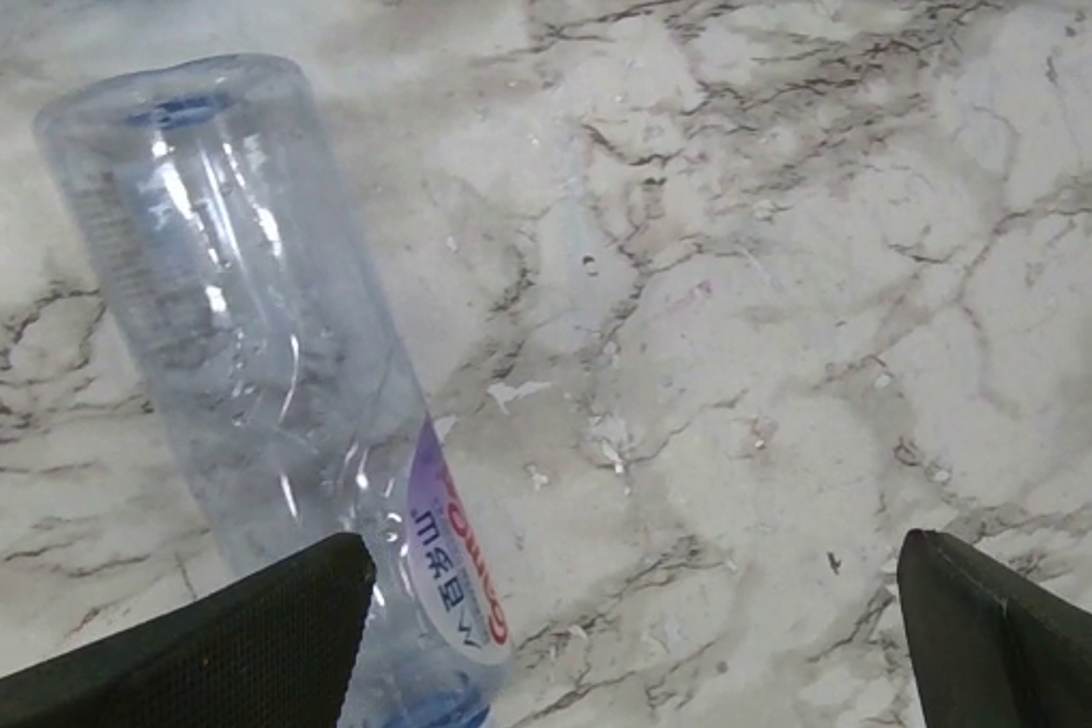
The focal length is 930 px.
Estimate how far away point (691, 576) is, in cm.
30.1
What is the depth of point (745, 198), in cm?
29.1
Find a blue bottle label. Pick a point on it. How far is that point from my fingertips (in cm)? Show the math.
Where the fingertips would meet: pixel (632, 551), depth ≈ 14.9 cm
Blue bottle label: pixel (451, 583), depth ≈ 21.4 cm
Forward = object depth - fingertip depth = 21.4 - 14.9 = 6.5 cm
Right of the fingertips ≈ -4.5 cm
Down from the fingertips ≈ 1.6 cm
Distance = sqrt(forward^2 + right^2 + down^2) = sqrt(6.5^2 + (-4.5)^2 + 1.6^2) = 8.1 cm
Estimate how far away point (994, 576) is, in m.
0.120
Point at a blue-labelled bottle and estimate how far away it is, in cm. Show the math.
Pixel: (185, 149)
Opposite edges: (190, 484), (419, 388)
Size in the image = sqrt((419 - 190)^2 + (484 - 388)^2) = 248 px
Physical size ≈ 6.2 cm
Depth = focal length * physical size / size in the image = 930 * 6.2 / 248 = 23.2 cm
